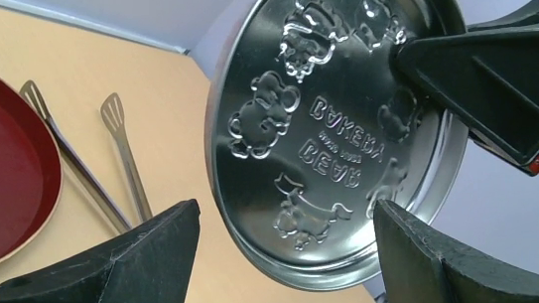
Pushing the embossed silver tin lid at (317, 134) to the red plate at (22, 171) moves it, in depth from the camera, farther
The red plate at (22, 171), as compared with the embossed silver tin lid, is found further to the left in the image.
